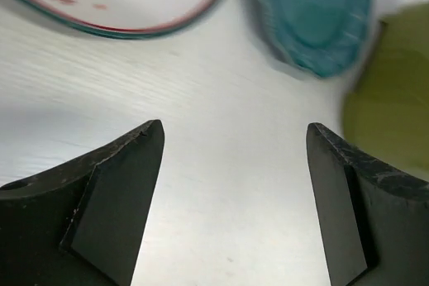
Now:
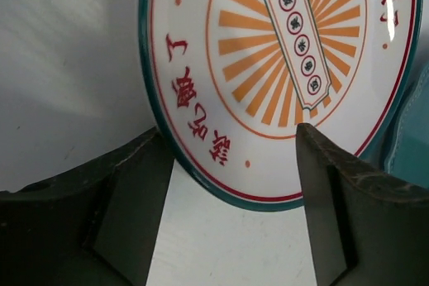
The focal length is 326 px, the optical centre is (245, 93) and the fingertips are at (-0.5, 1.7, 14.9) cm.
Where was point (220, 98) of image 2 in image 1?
out of view
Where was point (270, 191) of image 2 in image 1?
[131, 26]
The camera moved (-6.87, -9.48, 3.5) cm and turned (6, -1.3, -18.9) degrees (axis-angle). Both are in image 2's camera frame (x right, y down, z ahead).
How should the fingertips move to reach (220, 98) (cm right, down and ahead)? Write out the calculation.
Same point in image 1: out of view, so can't triangulate
Estimated depth ~ 15.9 cm
Right of the camera = (x - centre x) * depth / focal length = (220 - 245) * 15.9 / 326 = -1.2 cm
Down from the camera = (y - centre y) * depth / focal length = (98 - 93) * 15.9 / 326 = 0.2 cm
Offset = (right, down, depth) - fingertips = (-1.2, 0.2, 15.9) - (-0.5, 1.7, 14.9) = (-0.7, -1.5, 1.0) cm
Would closing now pinch that exact spot? no
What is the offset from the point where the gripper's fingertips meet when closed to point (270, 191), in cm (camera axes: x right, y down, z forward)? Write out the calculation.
Same point in image 1: (131, 26)
Lens distortion: small
With the camera's turn undone = (131, 26) rotated by (-6, 1.3, 18.9) degrees = (163, 30)
Disparity in y = 30 - 191 = -161 px
Pixels from centre = 30 - 93 = -63 px
Depth = (focal length * move down - pixels from centre * move ahead) / disparity = (326 * (-9.48) - (-63) * 3.5) / (-161) = (-3090.48 - (-220.5)) / (-161) = -2869.98 / (-161) = 17.8 cm
Right of the camera = (x - centre x) * depth / focal length = (270 - 245) * 17.8 / 326 = 1.4 cm
Down from the camera = (y - centre y) * depth / focal length = (191 - 93) * 17.8 / 326 = 5.4 cm
Offset = (right, down, depth) - fingertips = (1.4, 5.4, 17.8) - (-0.5, 1.7, 14.9) = (1.9, 3.7, 2.9) cm
Would closing now pinch that exact spot? no
